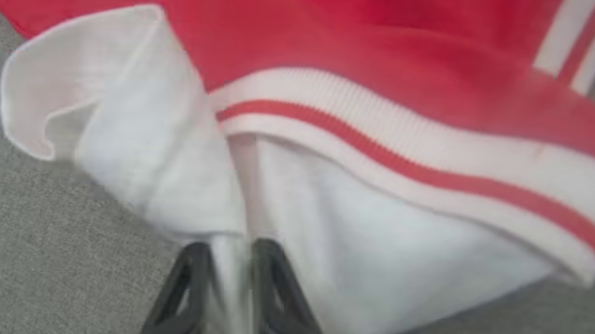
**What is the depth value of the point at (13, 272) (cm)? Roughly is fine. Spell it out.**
eighteen centimetres

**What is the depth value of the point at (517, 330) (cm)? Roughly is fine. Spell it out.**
twelve centimetres

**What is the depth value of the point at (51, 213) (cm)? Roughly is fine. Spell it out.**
eighteen centimetres

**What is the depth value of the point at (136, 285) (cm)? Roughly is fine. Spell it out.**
sixteen centimetres

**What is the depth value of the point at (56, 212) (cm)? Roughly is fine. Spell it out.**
eighteen centimetres

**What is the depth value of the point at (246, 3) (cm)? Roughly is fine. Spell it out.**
sixteen centimetres

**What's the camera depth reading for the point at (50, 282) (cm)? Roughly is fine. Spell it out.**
seventeen centimetres

